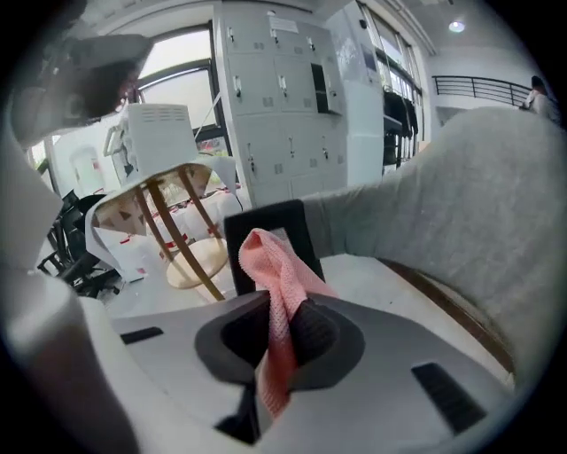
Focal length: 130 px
Straight-line distance, the surface at 401,245 to the cloth at 277,270: 194 millimetres.
Comparing the cloth at 277,270 with the surface at 205,207, the nearer to the camera is the cloth at 277,270.
Checking the surface at 401,245 against the surface at 306,136, the one with less depth is the surface at 401,245.
From the surface at 260,157 to the surface at 205,207 it is 627 millimetres.
Measured from the camera, the farther of the surface at 297,290 and the surface at 260,157 is the surface at 260,157.
Comparing the surface at 336,208 and the surface at 185,117, the more distant object is the surface at 185,117.
The estimated distance from the surface at 297,290 to the surface at 336,208 is 129 millimetres.
The direct distance between the surface at 306,136 and the surface at 185,117 works out to 743 millimetres.
